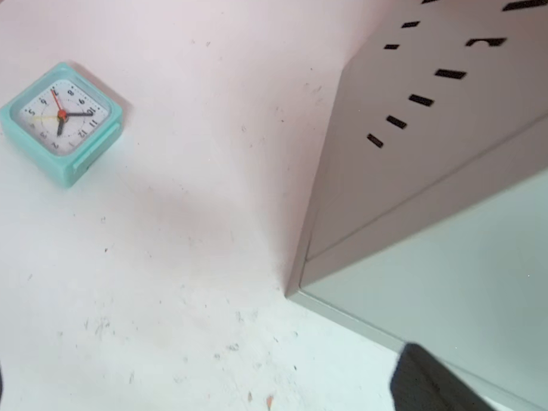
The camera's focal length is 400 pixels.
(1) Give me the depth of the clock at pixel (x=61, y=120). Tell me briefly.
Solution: 9.4 in or so.
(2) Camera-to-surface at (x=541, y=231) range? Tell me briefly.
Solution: I'd estimate 5.8 in.
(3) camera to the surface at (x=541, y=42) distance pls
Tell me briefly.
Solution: Looks like 5.8 in.
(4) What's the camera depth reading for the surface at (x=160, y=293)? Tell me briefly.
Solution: Somewhere near 10.2 in.
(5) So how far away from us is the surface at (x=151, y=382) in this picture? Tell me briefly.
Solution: Looks like 9.5 in.
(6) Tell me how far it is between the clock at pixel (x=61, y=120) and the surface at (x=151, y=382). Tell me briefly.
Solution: It's about 6.4 in.
